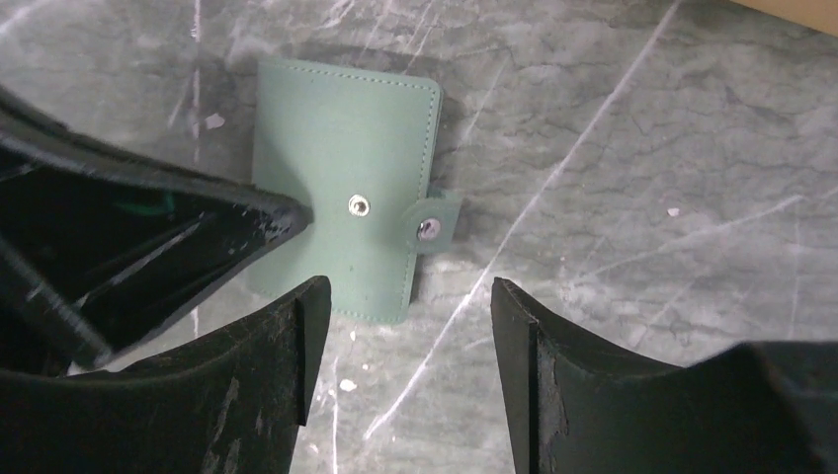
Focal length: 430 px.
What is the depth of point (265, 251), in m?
0.169
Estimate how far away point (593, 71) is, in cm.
16.6
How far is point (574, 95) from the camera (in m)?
0.169
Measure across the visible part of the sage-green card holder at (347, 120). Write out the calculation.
Actual size ≈ 10.5 cm
Edge pixels: (350, 315), (363, 71)
Size in the image = √((363 - 350)² + (315 - 71)²) = 244 px
